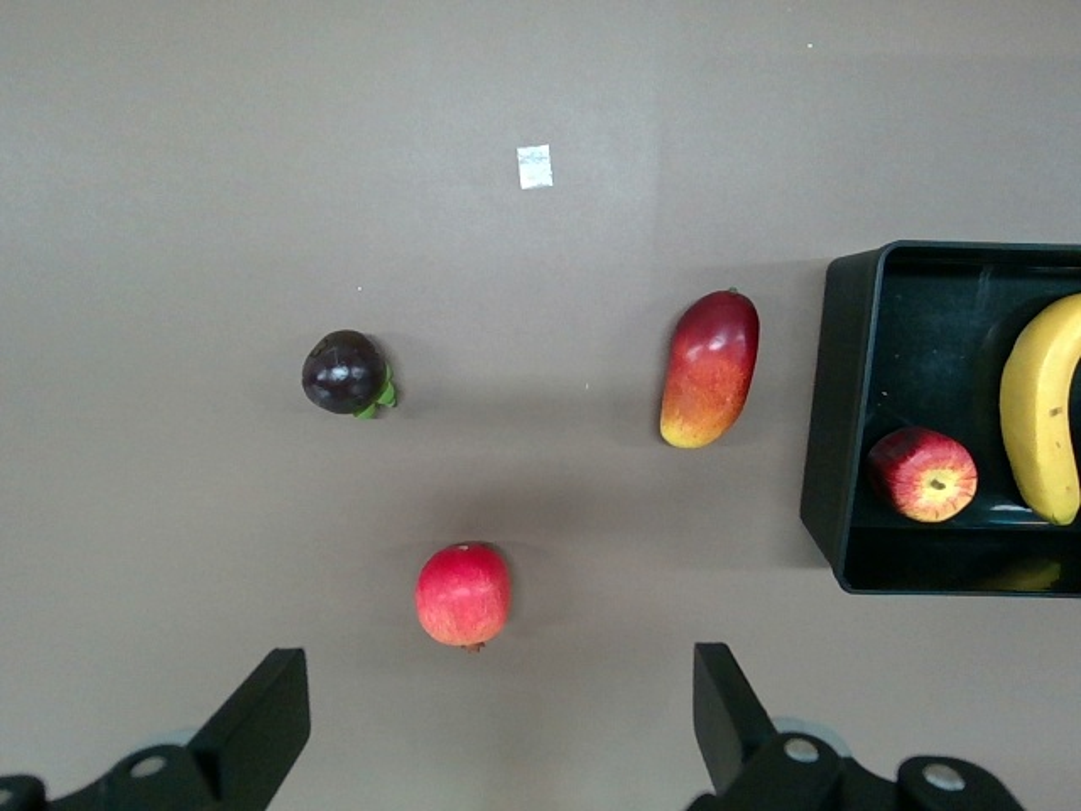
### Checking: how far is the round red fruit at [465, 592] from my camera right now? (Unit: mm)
496 millimetres

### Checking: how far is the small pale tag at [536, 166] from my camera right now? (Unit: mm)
482 millimetres

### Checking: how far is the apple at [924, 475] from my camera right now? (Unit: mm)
473 millimetres

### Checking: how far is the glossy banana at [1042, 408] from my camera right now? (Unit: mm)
488 millimetres

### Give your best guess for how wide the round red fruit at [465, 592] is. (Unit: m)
0.076 metres

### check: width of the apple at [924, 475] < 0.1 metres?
Yes

